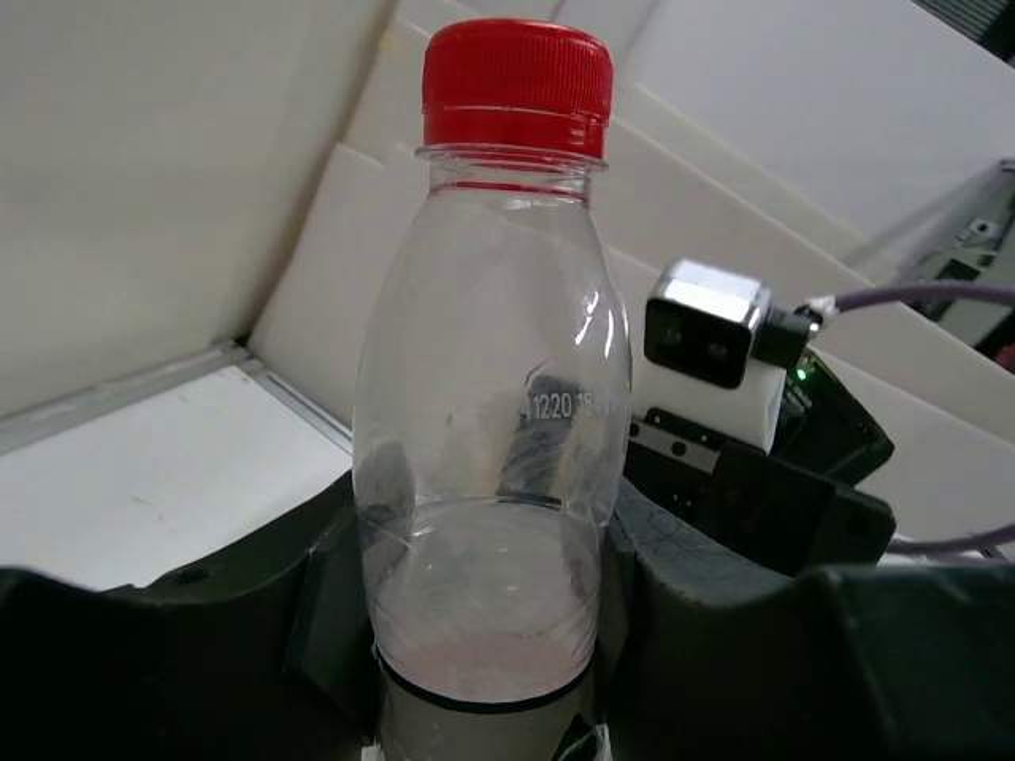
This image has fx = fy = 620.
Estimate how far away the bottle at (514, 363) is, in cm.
10.0
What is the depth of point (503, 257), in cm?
9.2
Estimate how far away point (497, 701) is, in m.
0.100
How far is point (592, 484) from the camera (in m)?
0.100
